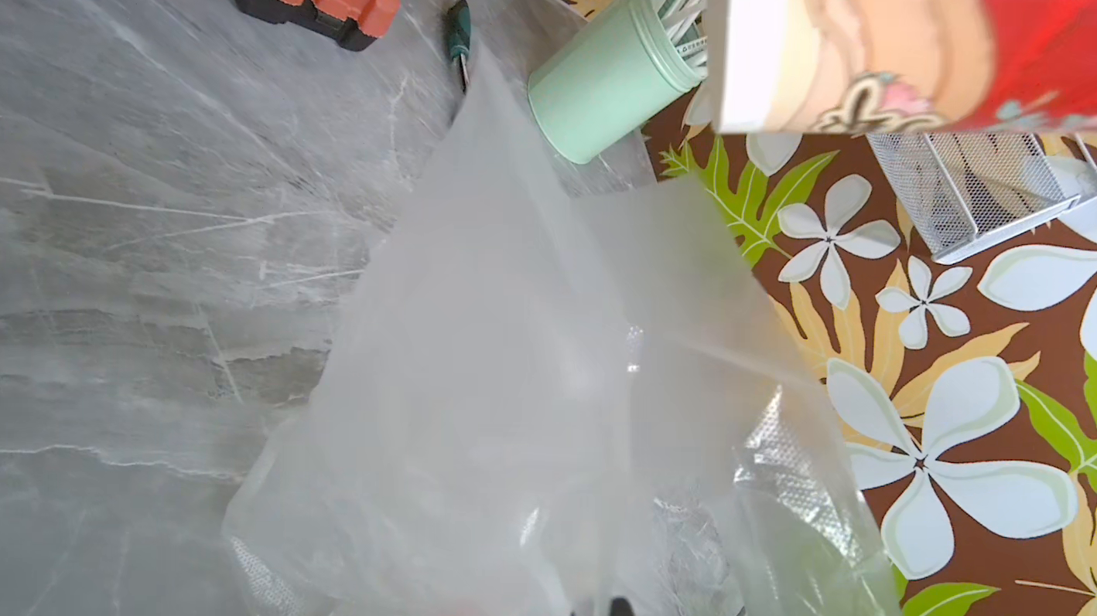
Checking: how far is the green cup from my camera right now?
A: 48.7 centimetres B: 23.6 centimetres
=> A
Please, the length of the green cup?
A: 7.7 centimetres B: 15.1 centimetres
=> B
